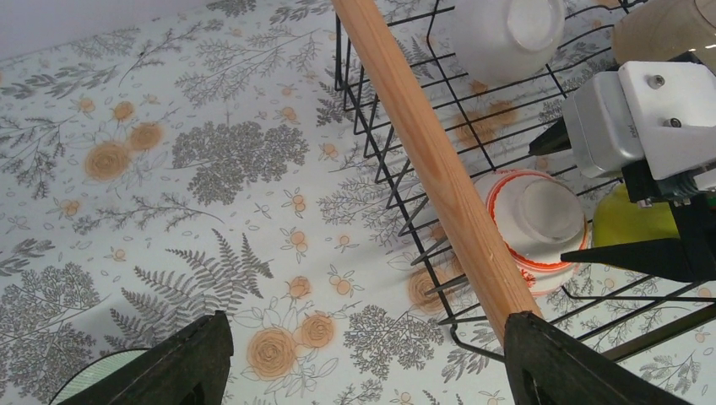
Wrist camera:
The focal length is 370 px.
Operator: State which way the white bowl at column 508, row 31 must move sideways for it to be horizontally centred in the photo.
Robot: left
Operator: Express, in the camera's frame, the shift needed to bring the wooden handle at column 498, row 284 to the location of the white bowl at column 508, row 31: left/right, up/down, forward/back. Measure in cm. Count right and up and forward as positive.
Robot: 8.2, 18.4, 18.9
